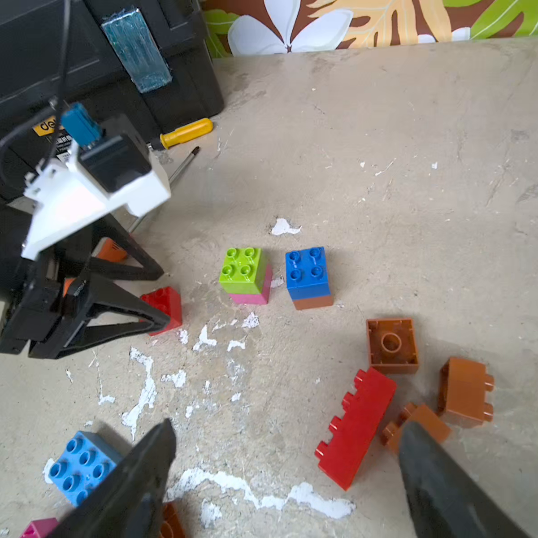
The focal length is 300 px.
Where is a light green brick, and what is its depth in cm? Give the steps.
Pixel: (245, 266)
Endpoints: (239, 293), (246, 248)
Apparent size = sqrt((246 - 239)^2 + (293 - 248)^2) = 46 px
Actual size ≈ 3.6 cm
Distance from the camera = focal length * actual size / apparent size = 300 * 3.6 / 46 = 23.5 cm
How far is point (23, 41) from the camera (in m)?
0.323
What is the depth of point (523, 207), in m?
0.261
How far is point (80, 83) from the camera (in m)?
0.356
